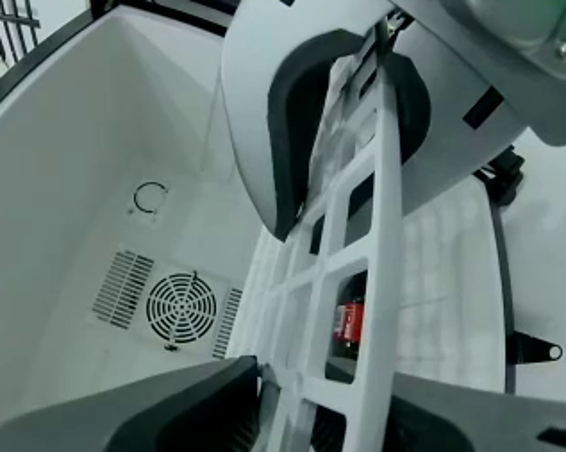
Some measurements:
What margin of depth does the point at (95,106) have over the point at (352,108)? Measure in cm. Around 9.2 cm, I think.
What distance is the point at (275,131) from the camera at? Measure in cm. That's 9.4 cm.
Seen from the camera, which is farther off, the point at (209,140) or the point at (95,133)? The point at (209,140), it's more distant.
I'd like the distance from the camera to the point at (147,243). Measure in cm. Somewhere near 31.4 cm.
How much distance separates the camera from the point at (129,315)? Measure in cm. It's roughly 27.6 cm from the lens.
Using depth, how far is the point at (275,131) from the point at (95,133)? Measure in cm. About 23.3 cm.
how far apart the point at (352,108) and the point at (129,315)
Measure in cm. Straight line: 30.5 cm.
